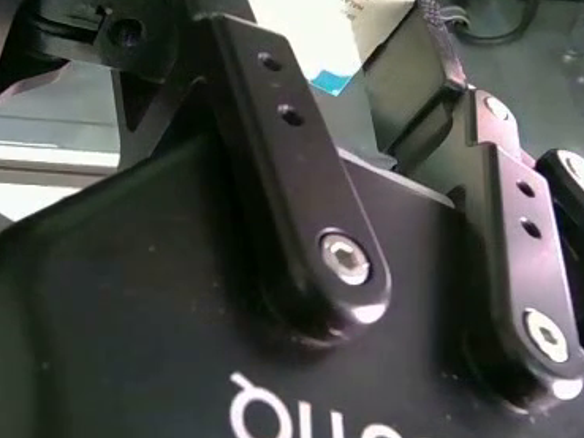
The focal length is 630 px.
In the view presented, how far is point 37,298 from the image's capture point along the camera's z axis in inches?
2.03

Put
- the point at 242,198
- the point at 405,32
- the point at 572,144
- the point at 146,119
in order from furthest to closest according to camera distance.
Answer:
1. the point at 572,144
2. the point at 405,32
3. the point at 146,119
4. the point at 242,198

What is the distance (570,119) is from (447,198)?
0.741 feet

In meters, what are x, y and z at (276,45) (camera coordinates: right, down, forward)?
(-0.002, -0.023, 0.083)

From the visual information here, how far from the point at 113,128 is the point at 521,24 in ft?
0.697

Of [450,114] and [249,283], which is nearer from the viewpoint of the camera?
[249,283]

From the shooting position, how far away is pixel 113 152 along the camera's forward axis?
222mm

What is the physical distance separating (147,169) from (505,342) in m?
0.041

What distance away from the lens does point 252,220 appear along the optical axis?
6.6cm

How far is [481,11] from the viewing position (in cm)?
32.8

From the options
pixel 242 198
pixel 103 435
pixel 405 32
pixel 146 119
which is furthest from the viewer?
pixel 405 32

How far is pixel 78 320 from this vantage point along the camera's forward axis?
5.2cm

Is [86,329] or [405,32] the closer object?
[86,329]

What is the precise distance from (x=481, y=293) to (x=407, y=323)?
11 millimetres

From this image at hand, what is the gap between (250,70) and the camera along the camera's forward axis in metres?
0.076

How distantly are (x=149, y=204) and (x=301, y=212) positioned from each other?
15mm

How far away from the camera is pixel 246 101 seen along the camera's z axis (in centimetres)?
7.2

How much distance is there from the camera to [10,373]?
0.162 ft

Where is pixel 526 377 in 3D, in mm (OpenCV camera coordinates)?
(23, 16, 66)

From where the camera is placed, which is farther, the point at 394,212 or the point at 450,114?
the point at 450,114

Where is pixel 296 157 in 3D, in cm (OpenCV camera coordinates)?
(0.0, -0.7, 7.0)

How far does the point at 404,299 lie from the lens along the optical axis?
0.231 feet

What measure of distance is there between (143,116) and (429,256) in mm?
53
